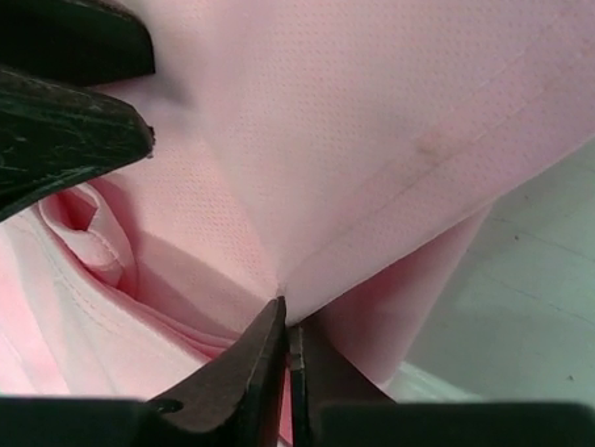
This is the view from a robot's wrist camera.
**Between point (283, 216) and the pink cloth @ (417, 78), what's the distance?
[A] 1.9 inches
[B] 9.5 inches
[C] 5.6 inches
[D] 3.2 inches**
A

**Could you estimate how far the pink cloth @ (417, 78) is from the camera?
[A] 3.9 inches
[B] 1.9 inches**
A

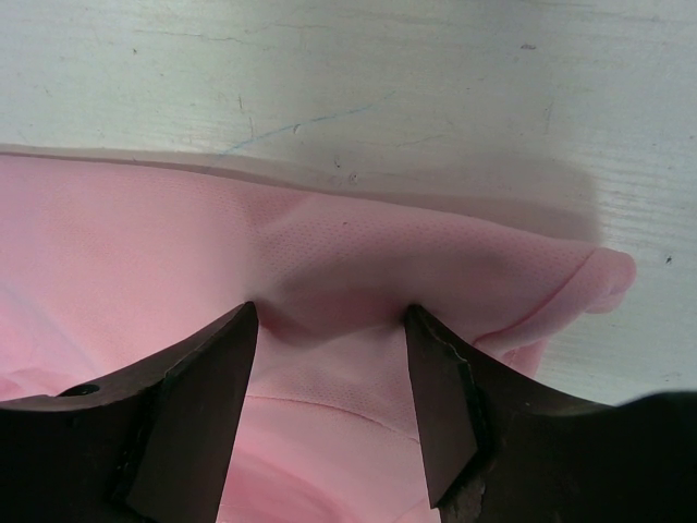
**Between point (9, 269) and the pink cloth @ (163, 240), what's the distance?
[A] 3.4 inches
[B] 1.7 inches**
A

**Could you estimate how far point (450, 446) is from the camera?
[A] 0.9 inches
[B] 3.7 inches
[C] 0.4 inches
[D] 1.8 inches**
B

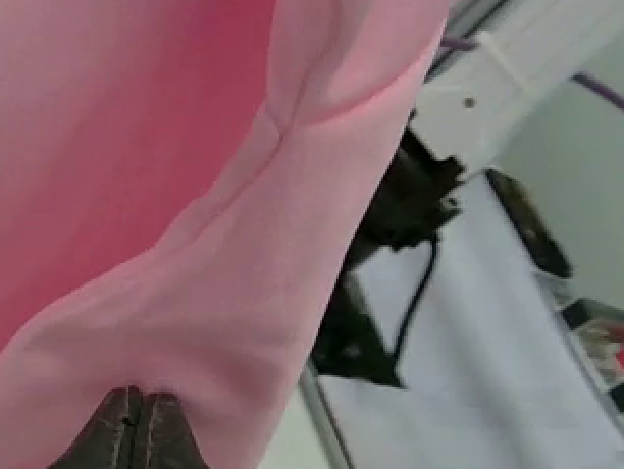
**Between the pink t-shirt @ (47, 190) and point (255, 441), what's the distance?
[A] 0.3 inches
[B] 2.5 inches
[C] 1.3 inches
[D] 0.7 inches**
B

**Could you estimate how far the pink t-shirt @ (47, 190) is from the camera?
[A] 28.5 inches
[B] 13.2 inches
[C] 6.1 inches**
C

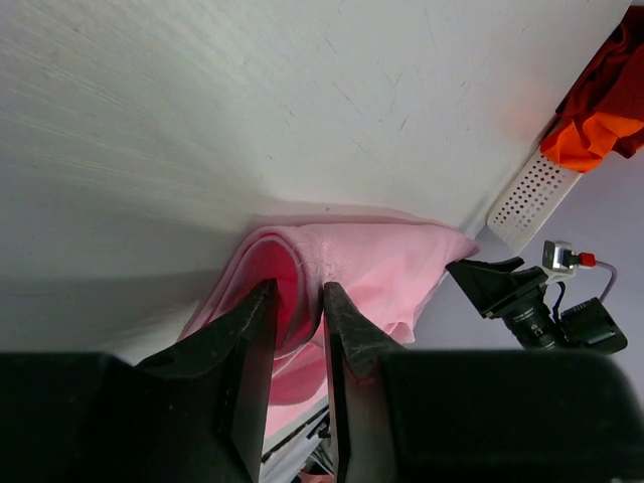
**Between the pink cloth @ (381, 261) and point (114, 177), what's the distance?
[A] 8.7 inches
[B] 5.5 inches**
A

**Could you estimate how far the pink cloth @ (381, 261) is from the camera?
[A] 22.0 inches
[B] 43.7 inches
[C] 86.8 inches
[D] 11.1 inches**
D

